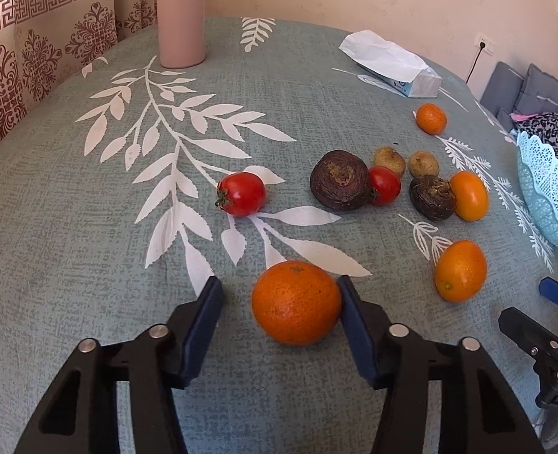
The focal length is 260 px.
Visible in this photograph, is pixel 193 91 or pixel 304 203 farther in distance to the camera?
pixel 193 91

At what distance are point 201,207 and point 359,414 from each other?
145 mm

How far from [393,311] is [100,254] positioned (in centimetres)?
17.1

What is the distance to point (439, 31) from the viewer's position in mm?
830

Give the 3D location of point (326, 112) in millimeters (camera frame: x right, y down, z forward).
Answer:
(48, -114, 237)

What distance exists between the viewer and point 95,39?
0.292 m

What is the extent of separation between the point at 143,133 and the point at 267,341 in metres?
0.184

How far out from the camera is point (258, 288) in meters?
0.105

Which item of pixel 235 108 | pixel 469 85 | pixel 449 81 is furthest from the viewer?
pixel 469 85

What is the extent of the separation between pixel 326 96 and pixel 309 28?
10.62 inches

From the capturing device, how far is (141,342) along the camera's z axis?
0.227 feet

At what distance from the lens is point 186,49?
257mm

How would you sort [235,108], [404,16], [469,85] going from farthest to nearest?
[469,85] > [404,16] > [235,108]

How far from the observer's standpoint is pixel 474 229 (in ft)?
0.581

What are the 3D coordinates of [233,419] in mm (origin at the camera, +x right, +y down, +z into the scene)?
(-19, 84, 88)

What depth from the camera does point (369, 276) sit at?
0.141m

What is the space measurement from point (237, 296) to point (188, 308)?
0.116 ft

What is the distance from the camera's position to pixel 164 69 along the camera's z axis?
0.268 metres

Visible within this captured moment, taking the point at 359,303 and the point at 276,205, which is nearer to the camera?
the point at 359,303

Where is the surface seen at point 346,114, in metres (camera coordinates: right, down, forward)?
(0.070, -0.114, 0.241)

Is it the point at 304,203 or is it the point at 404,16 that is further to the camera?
the point at 404,16

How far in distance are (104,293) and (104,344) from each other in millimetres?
28

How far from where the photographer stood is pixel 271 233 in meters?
0.149
